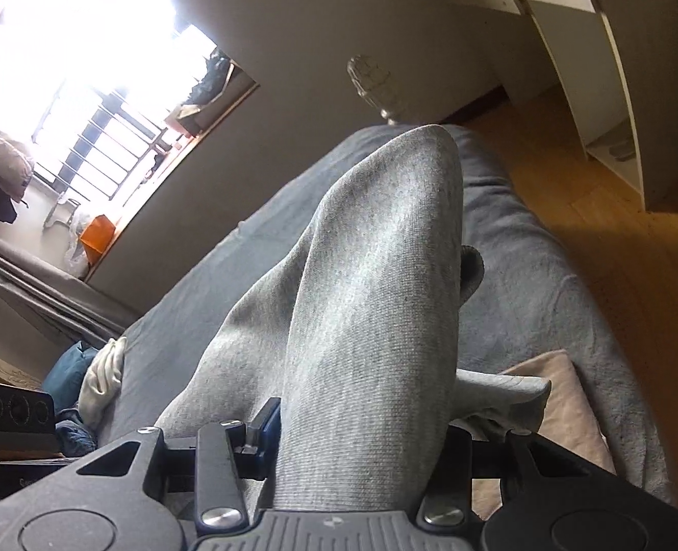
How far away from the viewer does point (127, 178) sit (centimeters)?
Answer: 199 centimeters.
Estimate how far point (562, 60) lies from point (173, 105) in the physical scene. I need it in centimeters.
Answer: 183 centimeters.
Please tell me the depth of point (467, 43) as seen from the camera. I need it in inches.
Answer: 43 inches.
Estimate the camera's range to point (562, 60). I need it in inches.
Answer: 28 inches.
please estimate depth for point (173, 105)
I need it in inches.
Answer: 70 inches.
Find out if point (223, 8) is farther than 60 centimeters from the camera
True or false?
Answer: True.
